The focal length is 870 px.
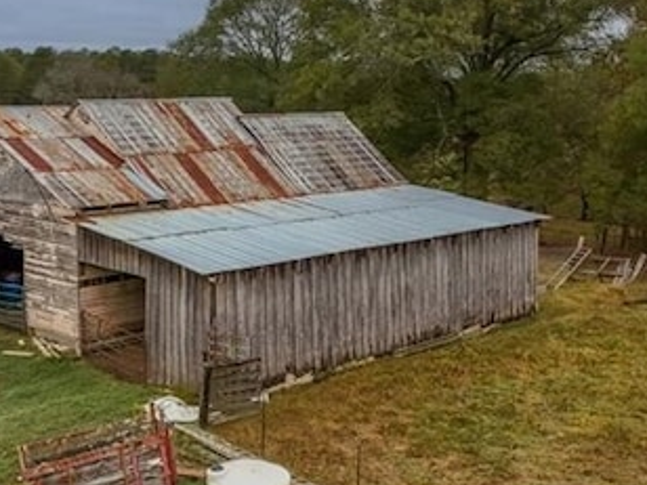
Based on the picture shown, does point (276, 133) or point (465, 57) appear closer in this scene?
point (276, 133)

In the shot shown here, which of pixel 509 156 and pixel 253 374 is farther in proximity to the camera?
pixel 509 156

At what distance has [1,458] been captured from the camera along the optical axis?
11780 mm

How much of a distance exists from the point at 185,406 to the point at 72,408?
1.75m

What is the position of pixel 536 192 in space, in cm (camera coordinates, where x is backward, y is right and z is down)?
(-2894, 709, -171)

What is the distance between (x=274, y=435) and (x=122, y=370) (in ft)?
13.0

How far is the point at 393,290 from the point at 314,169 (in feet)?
17.4

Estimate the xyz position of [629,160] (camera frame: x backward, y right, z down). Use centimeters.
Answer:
(-2743, 965, -262)

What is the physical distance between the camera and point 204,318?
1394 cm

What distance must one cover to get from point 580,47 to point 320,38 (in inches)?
351

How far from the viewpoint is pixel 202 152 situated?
1967 centimetres

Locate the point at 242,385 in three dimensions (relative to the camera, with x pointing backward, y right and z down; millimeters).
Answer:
(-13634, -1256, 2187)

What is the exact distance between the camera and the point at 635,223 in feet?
97.0

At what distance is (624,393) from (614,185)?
44.3ft

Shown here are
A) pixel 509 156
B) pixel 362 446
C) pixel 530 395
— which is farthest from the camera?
pixel 509 156

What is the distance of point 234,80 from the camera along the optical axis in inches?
1837

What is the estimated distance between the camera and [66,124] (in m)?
18.9

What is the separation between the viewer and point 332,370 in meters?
15.7

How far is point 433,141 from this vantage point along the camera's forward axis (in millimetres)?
30041

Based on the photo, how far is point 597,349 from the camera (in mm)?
17552

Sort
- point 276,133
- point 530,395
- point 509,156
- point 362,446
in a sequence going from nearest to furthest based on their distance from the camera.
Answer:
point 362,446, point 530,395, point 276,133, point 509,156

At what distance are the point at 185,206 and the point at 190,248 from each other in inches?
128

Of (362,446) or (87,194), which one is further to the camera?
(87,194)
